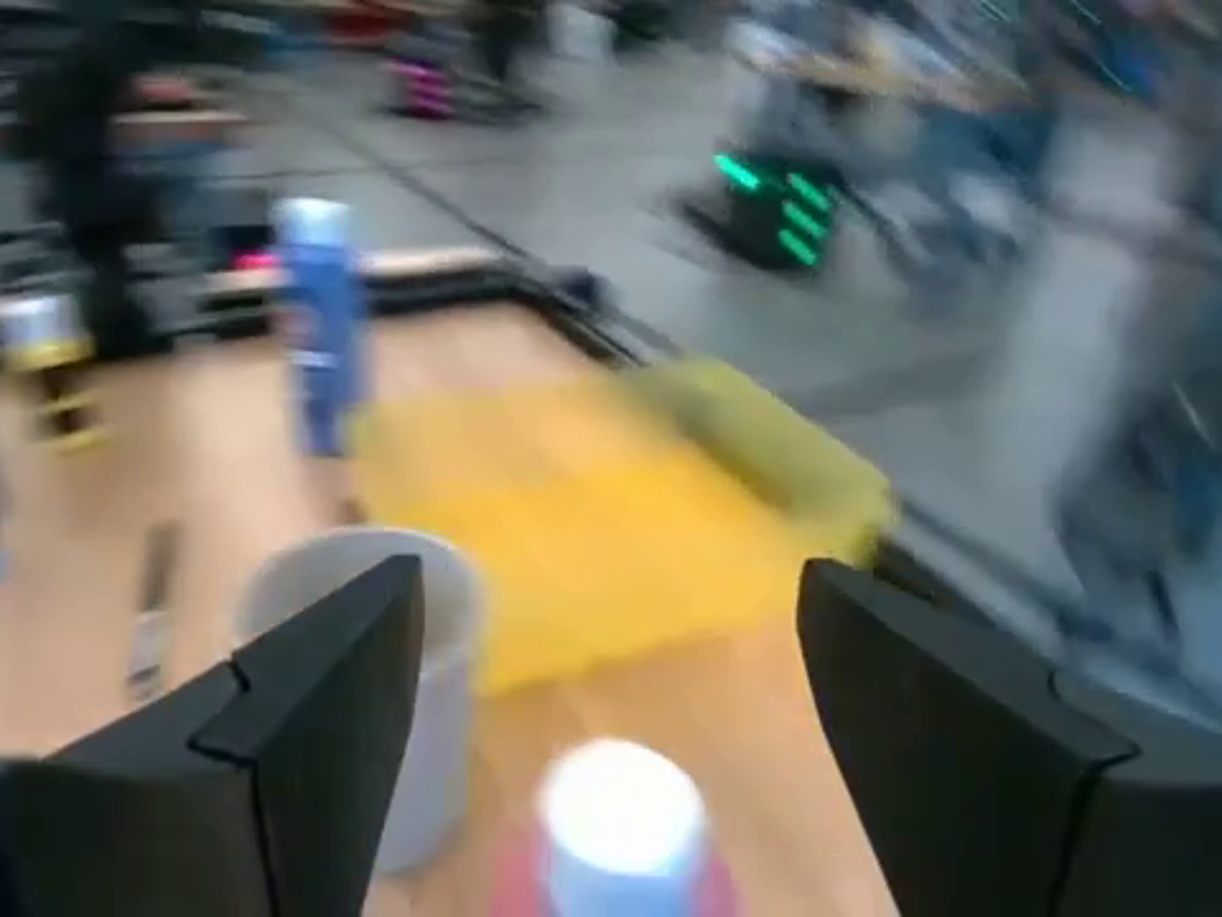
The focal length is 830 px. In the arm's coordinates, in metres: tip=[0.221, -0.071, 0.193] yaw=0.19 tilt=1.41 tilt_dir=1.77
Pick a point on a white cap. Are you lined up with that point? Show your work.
White cap: pixel (617, 806)
Going straight down, the gripper lands at: (612, 871)
Offset right in the image: about 0.001 m
Offset up in the image: about 0.012 m
Image right, in the arm's axes = (cos(yaw), sin(yaw)) = (cos(0.19), sin(0.19)) = (0.982, 0.189)
Image up, in the arm's axes = (-sin(yaw), cos(yaw)) = (-0.189, 0.982)
Move = offset right * image right + offset up * image up = 0.001 * (0.982, 0.189) + 0.012 * (-0.189, 0.982) = (-0.001, 0.012) m
Target = tip + move = (0.221, -0.071) + (-0.001, 0.012) = (0.220, -0.059) m
Length of the move = sqrt((-0.001)^2 + 0.012^2) = 0.012 m
Lined up (within 0.02 m)? 0.012 < 0.02, so yes
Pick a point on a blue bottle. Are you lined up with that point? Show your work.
Blue bottle: pixel (324, 309)
Going straight down, the gripper lands at: (612, 871)
Offset right in the image: about -0.149 m
Offset up in the image: about 0.399 m
Image right, in the arm's axes = (cos(yaw), sin(yaw)) = (cos(0.19), sin(0.19)) = (0.982, 0.189)
Image up, in the arm's axes = (-sin(yaw), cos(yaw)) = (-0.189, 0.982)
Move = offset right * image right + offset up * image up = -0.149 * (0.982, 0.189) + 0.399 * (-0.189, 0.982) = (-0.222, 0.364) m
Target = tip + move = (0.221, -0.071) + (-0.222, 0.364) = (-0.001, 0.293) m
Length of the move = sqrt((-0.222)^2 + 0.364^2) = 0.426 m
Lined up (within 0.02 m)? 0.426 >= 0.02, so no
